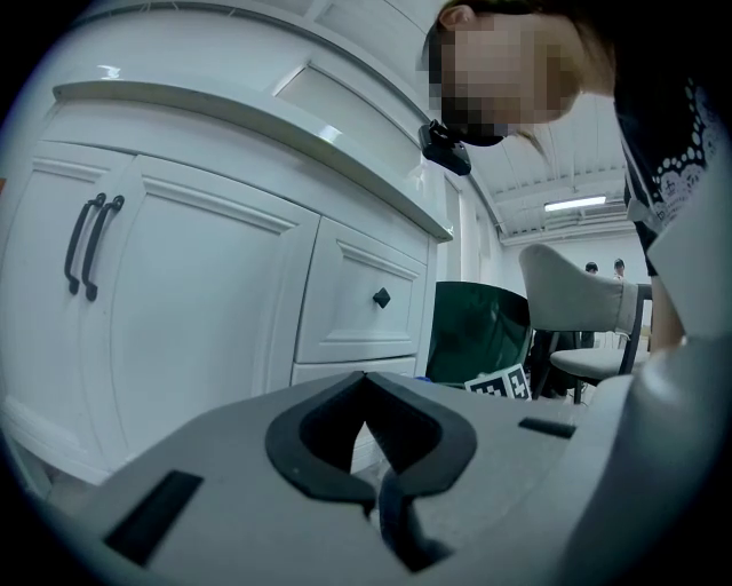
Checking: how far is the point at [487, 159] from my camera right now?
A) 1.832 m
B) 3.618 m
A
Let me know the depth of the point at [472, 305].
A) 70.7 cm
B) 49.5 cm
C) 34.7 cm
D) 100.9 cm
A
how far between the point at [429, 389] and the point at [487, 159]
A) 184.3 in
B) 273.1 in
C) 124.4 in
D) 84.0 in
C
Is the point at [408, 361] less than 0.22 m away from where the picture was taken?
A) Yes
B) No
B
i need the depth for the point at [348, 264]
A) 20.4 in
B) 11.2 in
B
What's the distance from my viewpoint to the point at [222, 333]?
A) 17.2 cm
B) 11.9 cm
A
